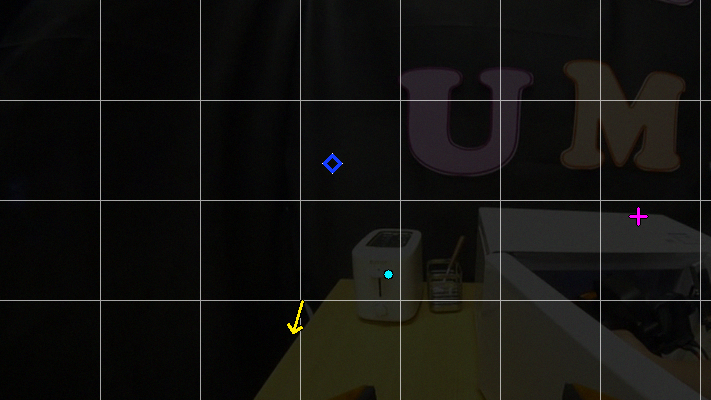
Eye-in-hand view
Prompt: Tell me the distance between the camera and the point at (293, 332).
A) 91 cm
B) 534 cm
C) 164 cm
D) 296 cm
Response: A

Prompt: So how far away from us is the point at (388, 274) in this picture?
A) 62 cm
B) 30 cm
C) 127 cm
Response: A

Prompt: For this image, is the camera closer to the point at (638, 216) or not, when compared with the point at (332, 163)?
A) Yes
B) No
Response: A

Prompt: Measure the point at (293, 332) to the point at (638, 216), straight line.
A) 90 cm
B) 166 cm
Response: A

